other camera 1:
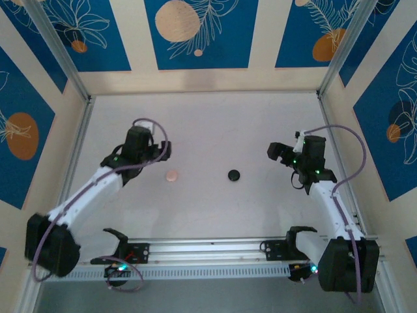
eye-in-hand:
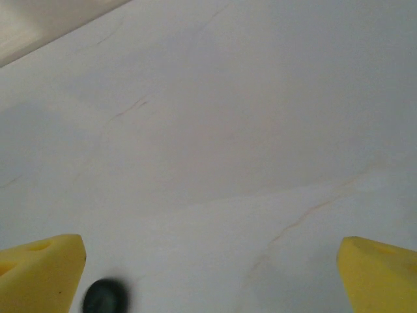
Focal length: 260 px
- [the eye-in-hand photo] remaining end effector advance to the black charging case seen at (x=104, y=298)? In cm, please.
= 8.9
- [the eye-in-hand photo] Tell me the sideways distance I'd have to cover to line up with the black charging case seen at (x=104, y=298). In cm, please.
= 10.2 to the left
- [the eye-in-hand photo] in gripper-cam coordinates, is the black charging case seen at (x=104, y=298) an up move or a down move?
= down
